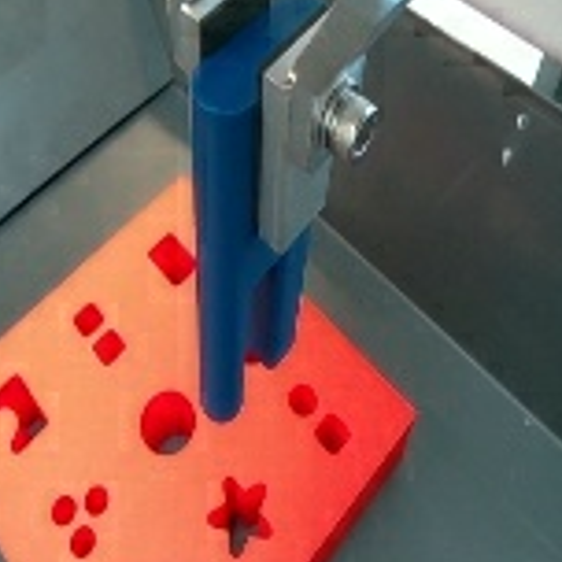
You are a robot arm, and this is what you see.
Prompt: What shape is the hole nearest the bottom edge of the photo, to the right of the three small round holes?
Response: A star

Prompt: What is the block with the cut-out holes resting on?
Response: A flat grey surface

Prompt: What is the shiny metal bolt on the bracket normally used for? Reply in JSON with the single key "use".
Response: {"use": "fastening parts together"}

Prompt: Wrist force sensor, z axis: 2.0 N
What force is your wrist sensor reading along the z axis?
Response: 2.0 N

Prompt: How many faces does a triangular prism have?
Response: Five faces

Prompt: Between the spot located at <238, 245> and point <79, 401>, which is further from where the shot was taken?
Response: point <79, 401>

